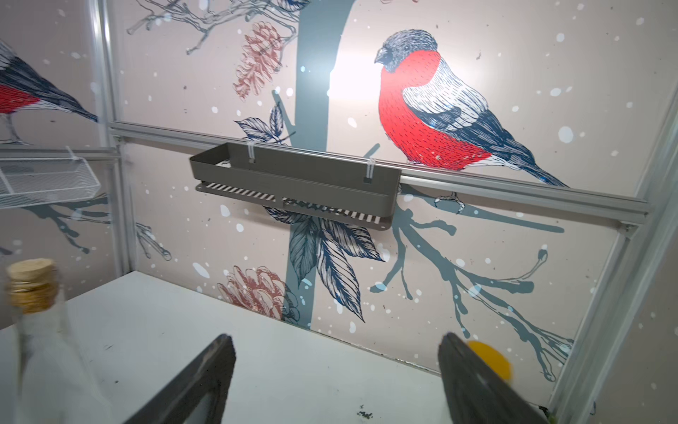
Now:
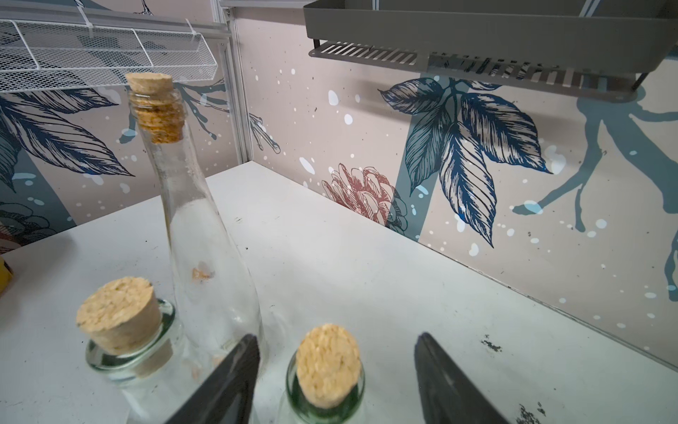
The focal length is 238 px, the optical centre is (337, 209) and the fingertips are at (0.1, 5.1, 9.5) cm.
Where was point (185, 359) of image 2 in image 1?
out of view
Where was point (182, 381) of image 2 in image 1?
out of view
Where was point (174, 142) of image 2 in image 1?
[45, 310]
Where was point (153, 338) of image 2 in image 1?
out of view
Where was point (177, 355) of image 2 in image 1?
out of view
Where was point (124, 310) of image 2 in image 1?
out of view
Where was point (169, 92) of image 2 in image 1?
[48, 274]
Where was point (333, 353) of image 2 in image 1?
out of view
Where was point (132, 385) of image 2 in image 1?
out of view
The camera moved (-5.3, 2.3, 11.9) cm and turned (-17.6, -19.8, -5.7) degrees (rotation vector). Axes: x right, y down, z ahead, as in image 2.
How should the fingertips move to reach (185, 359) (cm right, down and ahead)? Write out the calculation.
Match in image 1: out of view, so can't triangulate
Depth by eye ≈ 11.3 cm
Right of the camera ≈ -7.2 cm
Down from the camera ≈ 6.6 cm
Offset = (right, down, depth) − fingertips = (-7.2, 6.6, 11.3) − (0.1, 5.1, 9.5) = (-7.3, 1.5, 1.8) cm
Is that point where the fingertips would close? no
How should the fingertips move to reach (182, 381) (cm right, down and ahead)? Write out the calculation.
Match in image 1: out of view, so can't triangulate
Depth by eye ≈ 11.3 cm
Right of the camera ≈ -7.4 cm
Down from the camera ≈ 7.6 cm
Offset = (right, down, depth) − fingertips = (-7.4, 7.6, 11.3) − (0.1, 5.1, 9.5) = (-7.5, 2.5, 1.8) cm
Is that point where the fingertips would close? no
